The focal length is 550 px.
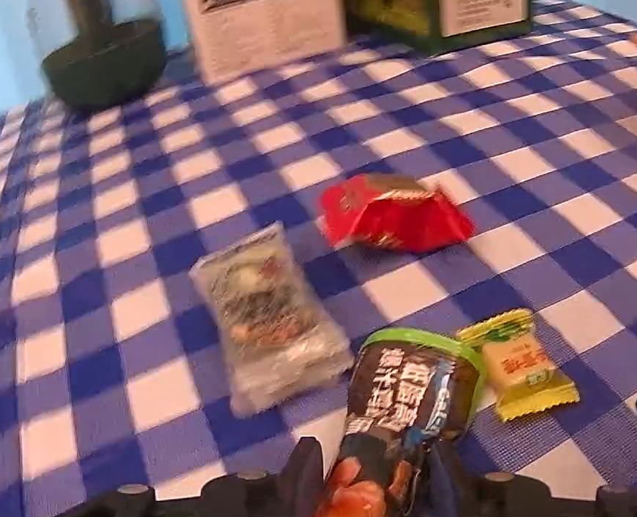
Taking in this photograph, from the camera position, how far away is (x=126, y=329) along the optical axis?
0.795 feet

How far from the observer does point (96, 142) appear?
1.353 ft

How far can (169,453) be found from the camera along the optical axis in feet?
0.62

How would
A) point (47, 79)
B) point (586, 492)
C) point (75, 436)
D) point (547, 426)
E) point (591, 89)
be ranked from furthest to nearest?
point (47, 79)
point (591, 89)
point (75, 436)
point (547, 426)
point (586, 492)

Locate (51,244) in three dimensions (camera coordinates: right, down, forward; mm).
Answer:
(-162, -12, 305)

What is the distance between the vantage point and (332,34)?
473 mm

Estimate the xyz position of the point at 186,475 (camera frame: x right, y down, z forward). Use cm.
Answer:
(-4.9, 7.6, 18.1)

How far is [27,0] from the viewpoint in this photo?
404 mm

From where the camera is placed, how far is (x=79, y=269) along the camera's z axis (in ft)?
0.92

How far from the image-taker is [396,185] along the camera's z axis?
24.4 cm

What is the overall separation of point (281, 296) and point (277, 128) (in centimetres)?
18.4

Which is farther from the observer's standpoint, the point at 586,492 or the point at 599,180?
the point at 599,180

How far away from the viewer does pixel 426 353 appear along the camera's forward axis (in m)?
0.17

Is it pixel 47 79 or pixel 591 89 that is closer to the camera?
pixel 591 89

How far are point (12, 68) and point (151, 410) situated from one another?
0.72 meters

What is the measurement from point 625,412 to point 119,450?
0.19 m

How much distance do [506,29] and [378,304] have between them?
35.1 centimetres
